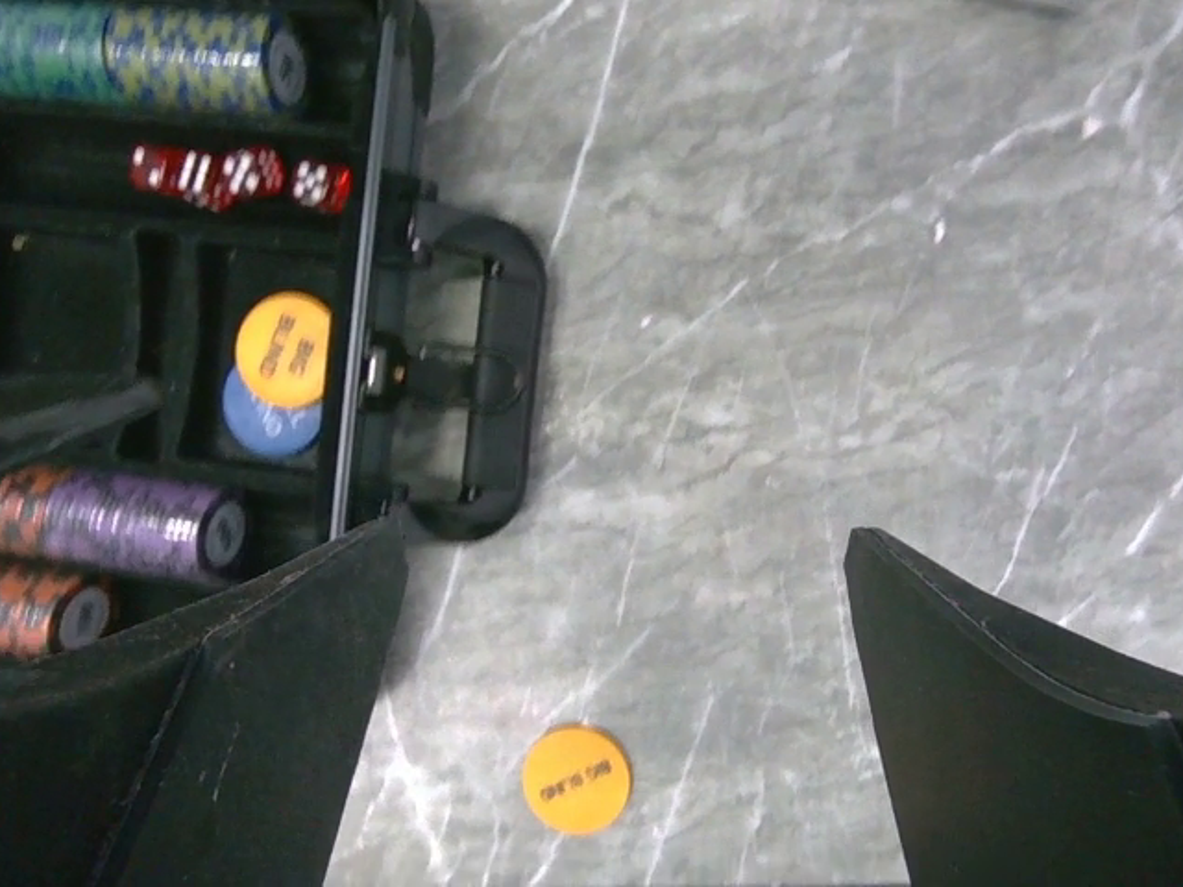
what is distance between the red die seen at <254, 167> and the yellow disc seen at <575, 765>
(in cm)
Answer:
29.1 centimetres.
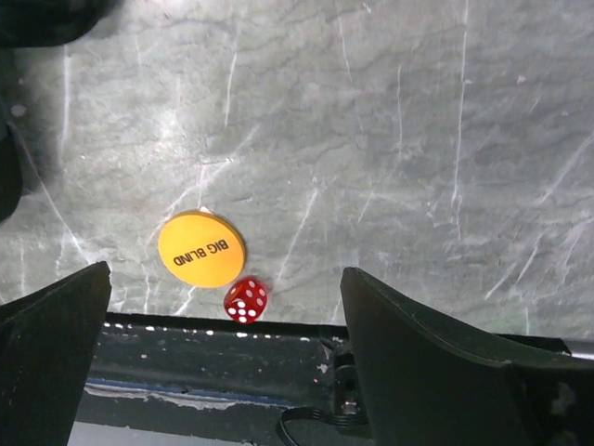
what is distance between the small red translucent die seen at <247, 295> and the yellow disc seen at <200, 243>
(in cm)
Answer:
3.6 centimetres.
